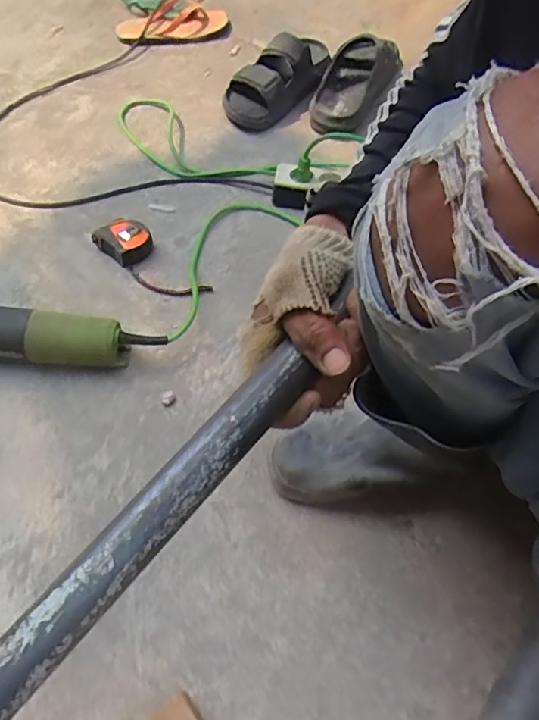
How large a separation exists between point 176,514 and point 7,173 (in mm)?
783

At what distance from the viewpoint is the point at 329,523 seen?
58.9 cm

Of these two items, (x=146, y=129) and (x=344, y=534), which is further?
(x=146, y=129)

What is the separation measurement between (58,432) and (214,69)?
0.83 metres

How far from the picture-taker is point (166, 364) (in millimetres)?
691

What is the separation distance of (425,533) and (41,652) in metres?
0.43

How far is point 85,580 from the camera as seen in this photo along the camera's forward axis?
270mm

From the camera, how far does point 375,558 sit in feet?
1.88

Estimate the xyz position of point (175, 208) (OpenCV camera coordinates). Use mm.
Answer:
(-146, -236, 851)

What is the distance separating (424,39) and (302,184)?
22.81 inches

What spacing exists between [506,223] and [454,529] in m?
0.47

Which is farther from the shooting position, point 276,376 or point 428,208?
point 276,376

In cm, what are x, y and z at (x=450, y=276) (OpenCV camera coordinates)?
(7.1, -3.3, 21.4)

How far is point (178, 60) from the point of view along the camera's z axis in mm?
1109

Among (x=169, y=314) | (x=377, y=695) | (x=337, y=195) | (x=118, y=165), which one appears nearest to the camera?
(x=337, y=195)

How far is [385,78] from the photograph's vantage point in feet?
3.50

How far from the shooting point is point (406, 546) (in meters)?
0.58

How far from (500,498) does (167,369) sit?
1.349ft

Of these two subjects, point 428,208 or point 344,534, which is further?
point 344,534

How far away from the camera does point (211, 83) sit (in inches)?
42.21

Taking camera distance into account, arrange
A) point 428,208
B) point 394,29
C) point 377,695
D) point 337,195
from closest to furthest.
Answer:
point 428,208 → point 337,195 → point 377,695 → point 394,29

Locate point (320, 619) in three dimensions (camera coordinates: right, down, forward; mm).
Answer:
(50, 254, 537)

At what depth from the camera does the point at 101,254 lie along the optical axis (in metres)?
0.78
